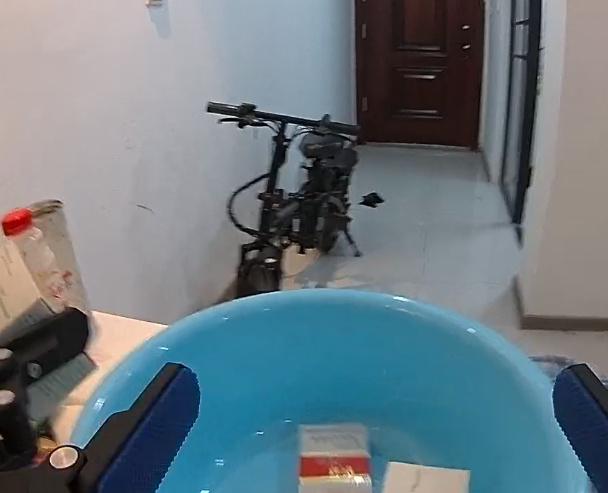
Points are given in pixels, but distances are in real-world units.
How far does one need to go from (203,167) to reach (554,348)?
1.501 metres

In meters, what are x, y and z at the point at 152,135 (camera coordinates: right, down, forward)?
(-0.490, -0.345, 1.267)

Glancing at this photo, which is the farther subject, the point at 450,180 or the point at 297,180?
the point at 450,180

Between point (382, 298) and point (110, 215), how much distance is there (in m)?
1.017

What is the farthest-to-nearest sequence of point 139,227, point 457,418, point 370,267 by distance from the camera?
point 370,267 → point 139,227 → point 457,418

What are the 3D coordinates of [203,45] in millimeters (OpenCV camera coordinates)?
(-399, -736, 1439)

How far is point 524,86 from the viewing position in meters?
2.060

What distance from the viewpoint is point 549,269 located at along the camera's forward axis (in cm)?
135.7

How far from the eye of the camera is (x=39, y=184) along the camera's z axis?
0.874m

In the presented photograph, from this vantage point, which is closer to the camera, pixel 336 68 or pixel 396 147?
pixel 336 68

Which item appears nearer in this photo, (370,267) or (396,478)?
(396,478)

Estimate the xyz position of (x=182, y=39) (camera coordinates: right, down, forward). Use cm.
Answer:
(-44.5, -70.1, 131.5)

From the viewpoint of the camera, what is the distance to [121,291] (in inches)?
47.38

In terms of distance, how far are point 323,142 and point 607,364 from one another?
140.6cm

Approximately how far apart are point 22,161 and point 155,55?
1.922ft

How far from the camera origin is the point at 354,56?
3616 millimetres

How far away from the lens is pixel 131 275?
1248mm

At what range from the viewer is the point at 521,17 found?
80.94 inches

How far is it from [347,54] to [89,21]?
9.345 feet

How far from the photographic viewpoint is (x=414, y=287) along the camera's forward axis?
6.092 feet

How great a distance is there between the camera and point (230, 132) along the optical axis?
1.756 metres

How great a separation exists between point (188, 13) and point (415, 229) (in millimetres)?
1653

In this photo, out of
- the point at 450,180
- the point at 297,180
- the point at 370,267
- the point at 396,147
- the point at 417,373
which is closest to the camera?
the point at 417,373
